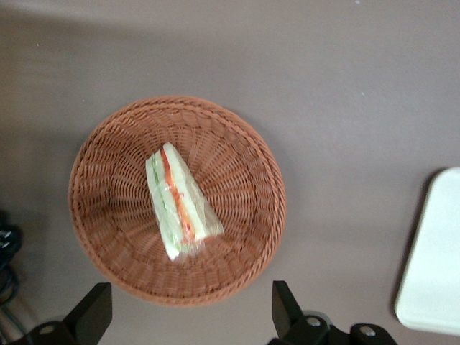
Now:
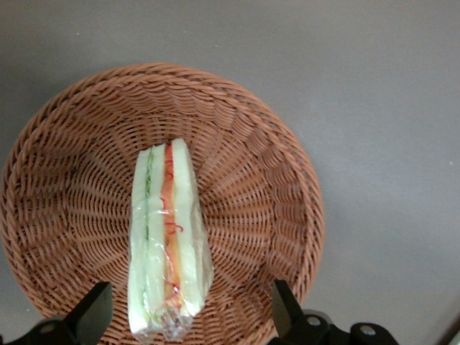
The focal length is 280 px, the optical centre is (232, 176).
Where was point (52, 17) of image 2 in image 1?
[65, 96]
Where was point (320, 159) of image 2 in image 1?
[268, 124]
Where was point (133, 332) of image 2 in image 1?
[172, 259]
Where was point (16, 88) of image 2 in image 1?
[57, 149]
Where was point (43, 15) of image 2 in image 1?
[59, 97]
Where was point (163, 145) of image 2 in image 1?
[159, 151]
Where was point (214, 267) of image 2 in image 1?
[222, 223]
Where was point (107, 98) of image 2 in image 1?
[114, 133]
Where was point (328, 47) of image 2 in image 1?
[244, 48]
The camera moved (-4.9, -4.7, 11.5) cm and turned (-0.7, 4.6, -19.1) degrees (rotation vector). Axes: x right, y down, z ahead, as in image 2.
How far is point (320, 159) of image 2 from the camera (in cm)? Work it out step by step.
Same point in image 1: (268, 124)
Lens distortion: small
Without the rotation = (268, 124) rotated by (0.7, -4.6, 19.1) degrees = (261, 132)
Parallax in x = 261 - 320 = -59 px
Pixels from centre = 261 - 232 = 29 px
Depth = (focal length · move right - pixels from centre · move ahead) / parallax = (280 · (-4.9) - 29 · 11.5) / (-59) = (-1372 - 333.5) / (-59) = -1705.5 / (-59) = 28.9 cm
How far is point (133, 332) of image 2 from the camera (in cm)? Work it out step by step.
Same point in image 1: (172, 259)
Lens distortion: small
Without the rotation = (172, 259) rotated by (0.7, -4.6, 19.1) degrees = (125, 229)
Parallax in y = 229 - 332 = -103 px
Pixels from centre = 229 - 176 = 53 px
Depth = (focal length · move down - pixels from centre · move ahead) / parallax = (280 · (-4.7) - 53 · 11.5) / (-103) = (-1316 - 609.5) / (-103) = -1925.5 / (-103) = 18.7 cm
